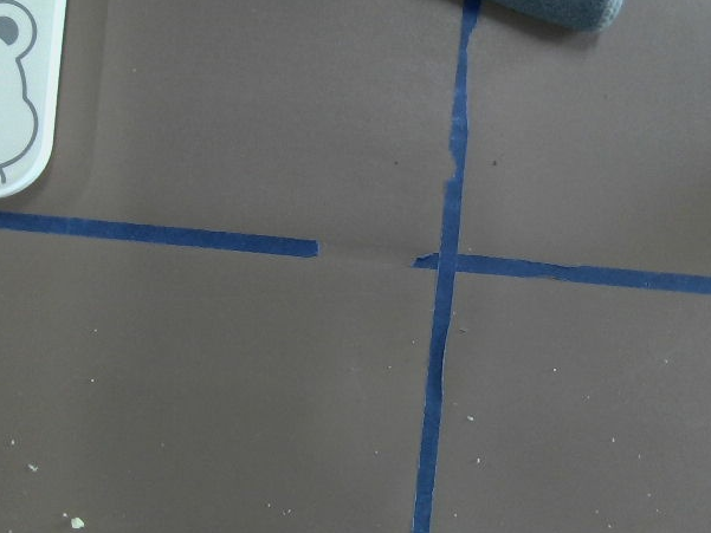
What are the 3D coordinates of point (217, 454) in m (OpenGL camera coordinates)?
(-0.076, -0.103, -0.299)

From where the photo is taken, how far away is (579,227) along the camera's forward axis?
0.306 m

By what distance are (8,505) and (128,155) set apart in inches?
7.96

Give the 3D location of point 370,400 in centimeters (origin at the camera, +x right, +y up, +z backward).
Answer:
(0.8, -7.4, -30.2)

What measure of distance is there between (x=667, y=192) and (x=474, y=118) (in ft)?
0.381

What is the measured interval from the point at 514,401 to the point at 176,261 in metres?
0.202

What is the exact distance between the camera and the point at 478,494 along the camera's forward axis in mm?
302

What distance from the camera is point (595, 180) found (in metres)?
0.307

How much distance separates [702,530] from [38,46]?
17.89 inches

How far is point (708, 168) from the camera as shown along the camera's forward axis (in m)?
0.308

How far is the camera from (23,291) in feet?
0.978

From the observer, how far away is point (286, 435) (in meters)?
0.300

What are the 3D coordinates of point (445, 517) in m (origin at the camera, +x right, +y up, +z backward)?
(0.050, -0.138, -0.301)

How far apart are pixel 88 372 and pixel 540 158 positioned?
0.276 metres

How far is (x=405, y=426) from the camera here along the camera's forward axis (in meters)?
0.302

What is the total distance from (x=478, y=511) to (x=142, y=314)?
0.703 ft

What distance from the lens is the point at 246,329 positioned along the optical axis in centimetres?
30.1

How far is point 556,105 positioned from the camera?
307 mm
